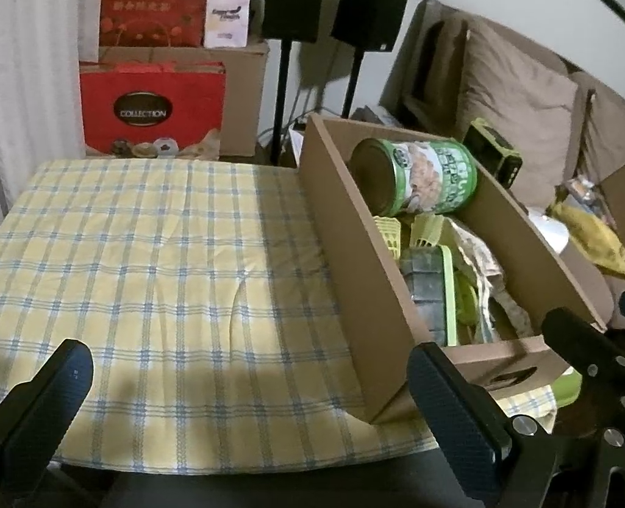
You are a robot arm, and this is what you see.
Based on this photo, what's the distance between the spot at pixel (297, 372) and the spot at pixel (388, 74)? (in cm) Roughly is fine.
Measured point to point, the spot at pixel (297, 372) and the spot at pixel (388, 74) are 120 cm apart.
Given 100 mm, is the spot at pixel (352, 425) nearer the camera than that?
No
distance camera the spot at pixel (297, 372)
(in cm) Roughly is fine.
In camera coordinates, the spot at pixel (297, 372) has a depth of 29 cm.
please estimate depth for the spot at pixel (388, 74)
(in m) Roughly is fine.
The depth of the spot at pixel (388, 74) is 1.21 m.
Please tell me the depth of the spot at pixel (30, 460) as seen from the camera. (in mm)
Looking through the camera, the spot at pixel (30, 460) is about 57 mm away.
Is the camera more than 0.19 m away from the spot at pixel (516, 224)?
Yes
